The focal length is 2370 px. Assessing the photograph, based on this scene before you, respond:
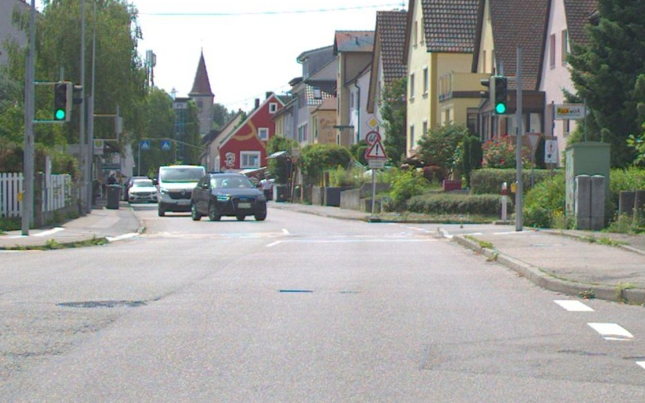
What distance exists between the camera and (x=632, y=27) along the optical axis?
79.6 meters

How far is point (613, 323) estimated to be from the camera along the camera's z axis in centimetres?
2040

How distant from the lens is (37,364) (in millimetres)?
15819

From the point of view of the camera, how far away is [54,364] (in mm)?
15844

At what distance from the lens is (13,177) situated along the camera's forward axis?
201ft

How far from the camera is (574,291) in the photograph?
24587mm

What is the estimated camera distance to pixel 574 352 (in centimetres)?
1761

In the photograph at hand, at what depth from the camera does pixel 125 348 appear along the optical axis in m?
17.2

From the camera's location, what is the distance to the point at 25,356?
54.3 ft
